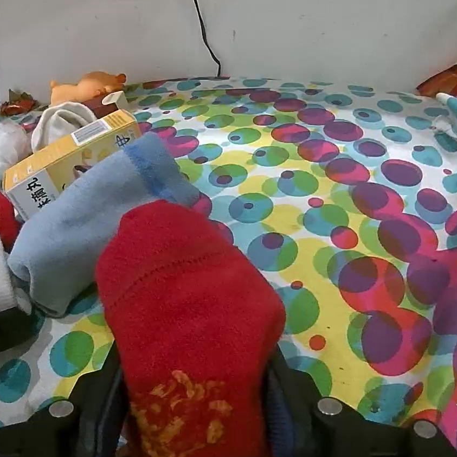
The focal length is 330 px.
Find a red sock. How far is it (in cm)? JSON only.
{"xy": [195, 321], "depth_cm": 9.3}
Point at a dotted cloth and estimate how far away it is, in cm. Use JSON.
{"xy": [433, 289], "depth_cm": 12.1}
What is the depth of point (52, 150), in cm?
17.7
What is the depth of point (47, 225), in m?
0.14
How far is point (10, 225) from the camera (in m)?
0.19
